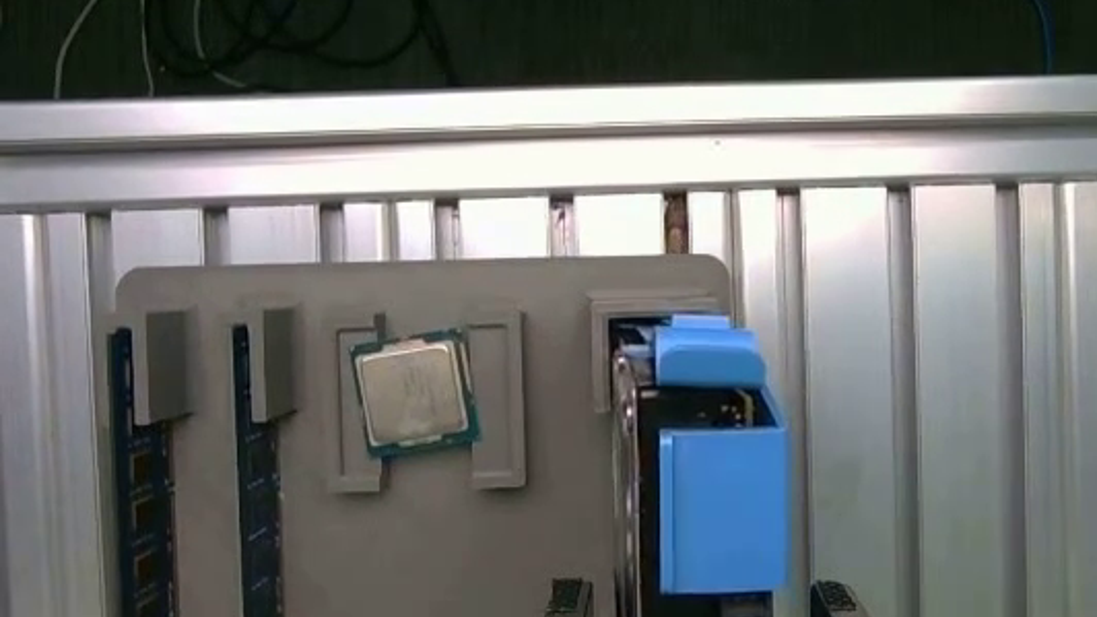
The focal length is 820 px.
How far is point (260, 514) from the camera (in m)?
0.26
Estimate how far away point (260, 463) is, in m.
0.26
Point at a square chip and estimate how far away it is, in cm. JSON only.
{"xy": [415, 380], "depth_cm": 26.4}
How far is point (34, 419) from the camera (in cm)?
27.9
